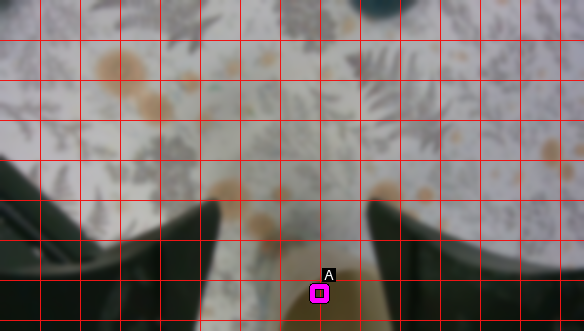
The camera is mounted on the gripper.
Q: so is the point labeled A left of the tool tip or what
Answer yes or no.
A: No
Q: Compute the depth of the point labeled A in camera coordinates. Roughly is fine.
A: That's 30 centimeters.
